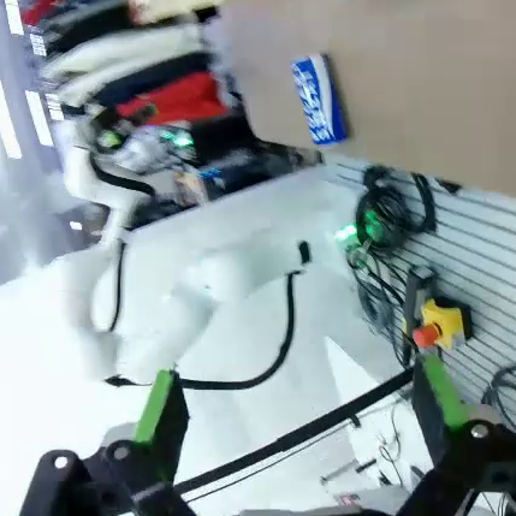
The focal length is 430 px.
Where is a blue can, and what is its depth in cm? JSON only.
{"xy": [315, 87], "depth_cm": 58.6}
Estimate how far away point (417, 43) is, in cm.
42.1
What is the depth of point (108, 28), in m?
1.597
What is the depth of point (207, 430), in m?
2.007
